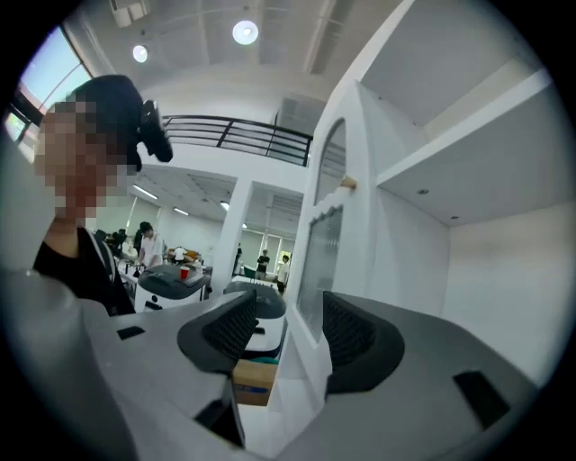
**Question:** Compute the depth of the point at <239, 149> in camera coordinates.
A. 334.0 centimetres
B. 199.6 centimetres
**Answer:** B

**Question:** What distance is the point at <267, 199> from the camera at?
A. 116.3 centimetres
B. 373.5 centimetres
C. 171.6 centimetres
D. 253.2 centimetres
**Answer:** D

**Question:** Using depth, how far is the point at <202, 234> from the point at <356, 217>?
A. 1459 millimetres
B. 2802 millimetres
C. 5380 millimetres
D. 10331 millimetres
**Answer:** C

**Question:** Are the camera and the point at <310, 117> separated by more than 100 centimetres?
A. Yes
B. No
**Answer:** A

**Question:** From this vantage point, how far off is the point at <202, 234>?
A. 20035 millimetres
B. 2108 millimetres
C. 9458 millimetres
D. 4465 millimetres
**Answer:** D

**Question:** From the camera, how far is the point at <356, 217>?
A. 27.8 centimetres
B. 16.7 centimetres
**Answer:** B

